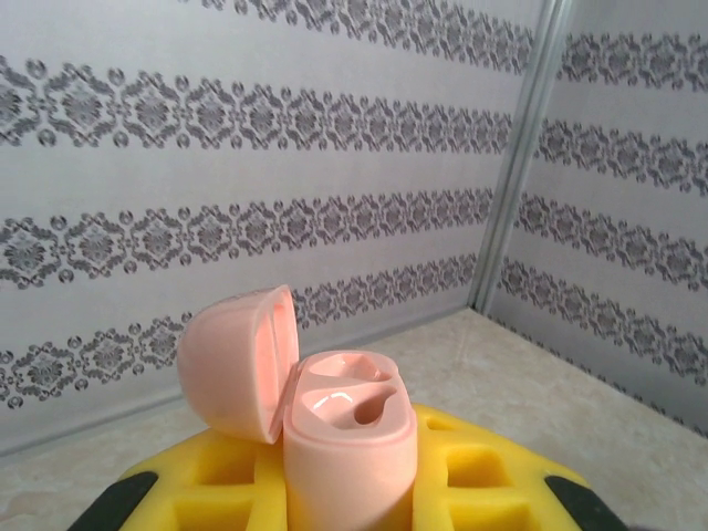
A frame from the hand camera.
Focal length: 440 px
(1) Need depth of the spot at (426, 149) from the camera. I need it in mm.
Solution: 680 millimetres
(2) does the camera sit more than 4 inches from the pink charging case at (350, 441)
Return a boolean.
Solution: false
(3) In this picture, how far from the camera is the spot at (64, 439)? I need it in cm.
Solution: 46.4 centimetres
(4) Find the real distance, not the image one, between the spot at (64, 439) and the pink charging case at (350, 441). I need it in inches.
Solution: 21.0 inches
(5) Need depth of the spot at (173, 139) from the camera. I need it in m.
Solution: 0.446 metres
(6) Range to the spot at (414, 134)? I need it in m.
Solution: 0.650 metres
